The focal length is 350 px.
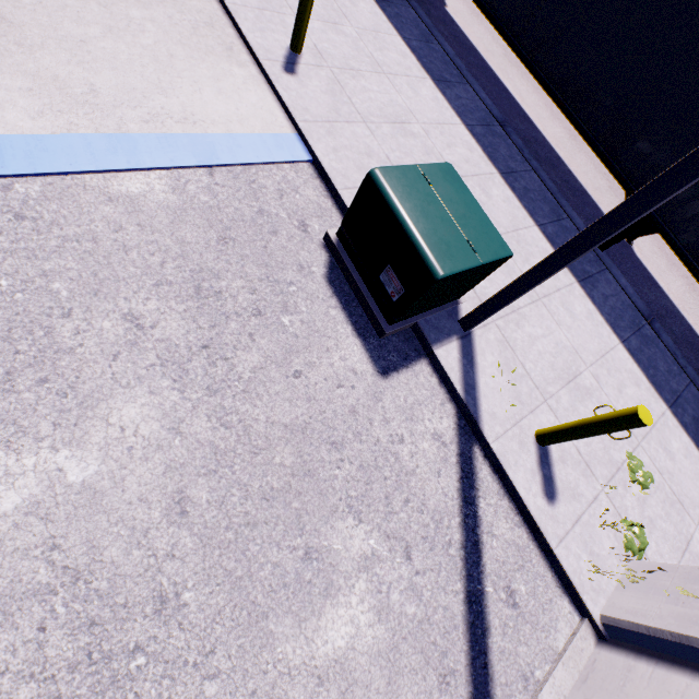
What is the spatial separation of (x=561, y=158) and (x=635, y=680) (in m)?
9.99

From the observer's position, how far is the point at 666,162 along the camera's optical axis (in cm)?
568

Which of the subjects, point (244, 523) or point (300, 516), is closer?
point (244, 523)

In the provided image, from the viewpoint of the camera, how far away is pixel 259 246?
403 cm

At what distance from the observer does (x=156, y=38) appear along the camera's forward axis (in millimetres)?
4672

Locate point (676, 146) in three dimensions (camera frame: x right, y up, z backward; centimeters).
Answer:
(518, 321, -554)

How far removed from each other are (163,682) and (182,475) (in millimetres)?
1303

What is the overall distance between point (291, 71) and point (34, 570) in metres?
6.61

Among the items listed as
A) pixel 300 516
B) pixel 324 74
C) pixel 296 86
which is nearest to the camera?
pixel 300 516

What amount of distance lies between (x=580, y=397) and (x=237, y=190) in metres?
5.35

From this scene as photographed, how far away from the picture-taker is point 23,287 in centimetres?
294

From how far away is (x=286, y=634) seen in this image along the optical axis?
8.83 feet

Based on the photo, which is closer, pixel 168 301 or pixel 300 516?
pixel 300 516

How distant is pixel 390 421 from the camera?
149 inches

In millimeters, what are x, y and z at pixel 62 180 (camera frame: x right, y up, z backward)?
(-2821, 1661, -3439)

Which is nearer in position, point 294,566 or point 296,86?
point 294,566

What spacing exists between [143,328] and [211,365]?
2.22 feet

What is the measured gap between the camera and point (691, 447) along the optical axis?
18.1 feet

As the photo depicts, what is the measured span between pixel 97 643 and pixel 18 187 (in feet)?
12.6

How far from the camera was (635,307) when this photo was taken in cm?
662

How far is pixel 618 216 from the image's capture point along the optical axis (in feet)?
9.50

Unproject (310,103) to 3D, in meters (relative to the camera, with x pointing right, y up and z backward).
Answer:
(-0.58, 3.70, -5.25)

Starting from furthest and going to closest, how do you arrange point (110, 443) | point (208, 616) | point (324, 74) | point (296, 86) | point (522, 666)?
point (324, 74) > point (296, 86) > point (522, 666) > point (110, 443) > point (208, 616)
